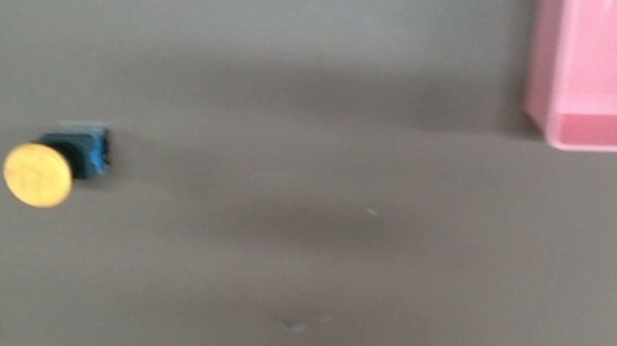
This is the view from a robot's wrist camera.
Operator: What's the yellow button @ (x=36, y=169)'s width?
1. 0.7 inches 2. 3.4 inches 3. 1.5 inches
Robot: 3. 1.5 inches
